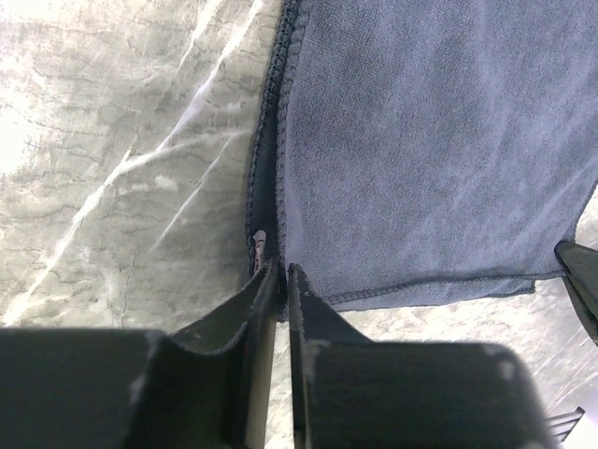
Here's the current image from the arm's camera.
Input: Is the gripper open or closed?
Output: Closed, or nearly so
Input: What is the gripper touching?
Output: The edge of a grey-blue cloth
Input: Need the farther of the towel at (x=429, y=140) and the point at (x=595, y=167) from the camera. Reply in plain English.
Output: That's the point at (x=595, y=167).
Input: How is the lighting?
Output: Bright, with glare at the left
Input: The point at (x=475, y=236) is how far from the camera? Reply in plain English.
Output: Depth: 25 cm.
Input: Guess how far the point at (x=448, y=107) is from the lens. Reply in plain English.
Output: Approximately 18 cm.
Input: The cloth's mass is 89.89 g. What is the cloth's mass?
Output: 89.89 g
